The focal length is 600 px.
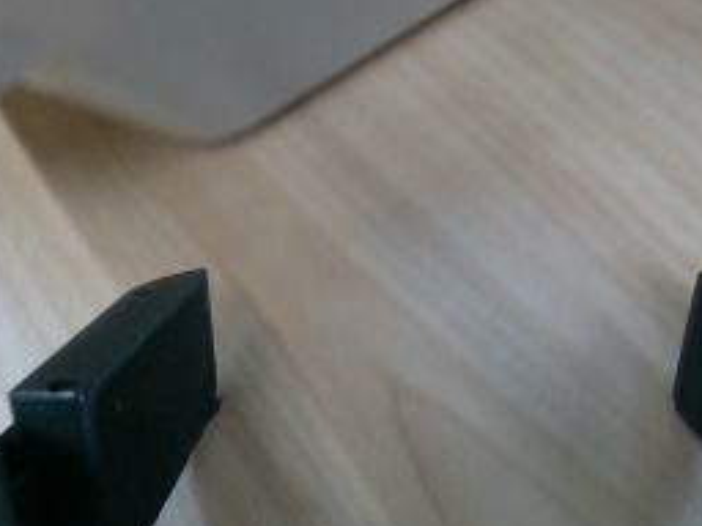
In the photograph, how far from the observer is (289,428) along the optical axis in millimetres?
100

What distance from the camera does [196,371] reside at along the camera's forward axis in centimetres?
8.4

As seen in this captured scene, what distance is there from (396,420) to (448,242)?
3.6 cm

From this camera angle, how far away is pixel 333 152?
0.127 m

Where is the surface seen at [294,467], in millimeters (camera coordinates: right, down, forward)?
(-9, 33, 97)

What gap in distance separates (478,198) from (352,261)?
29mm

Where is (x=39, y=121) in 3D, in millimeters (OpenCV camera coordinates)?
(-68, -31, 135)

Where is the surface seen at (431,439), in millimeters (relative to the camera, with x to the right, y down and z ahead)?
(14, 29, 98)

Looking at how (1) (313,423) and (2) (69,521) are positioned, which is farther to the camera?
(1) (313,423)

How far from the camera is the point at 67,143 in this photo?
132 millimetres

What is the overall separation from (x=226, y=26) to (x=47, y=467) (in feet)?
0.246

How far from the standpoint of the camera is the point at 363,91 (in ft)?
0.443

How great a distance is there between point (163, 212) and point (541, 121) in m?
0.082

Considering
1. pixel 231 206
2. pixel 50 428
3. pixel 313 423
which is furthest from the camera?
pixel 231 206

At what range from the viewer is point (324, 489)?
95 mm

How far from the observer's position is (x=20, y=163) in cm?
13.0

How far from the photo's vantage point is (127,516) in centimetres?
6.8

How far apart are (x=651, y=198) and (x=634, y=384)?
4.1 cm

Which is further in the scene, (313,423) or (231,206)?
(231,206)

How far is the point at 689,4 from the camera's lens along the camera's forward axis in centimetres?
14.5

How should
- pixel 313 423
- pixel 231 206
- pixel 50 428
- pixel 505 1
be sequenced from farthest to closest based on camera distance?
pixel 505 1 → pixel 231 206 → pixel 313 423 → pixel 50 428

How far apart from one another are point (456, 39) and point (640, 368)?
86 millimetres
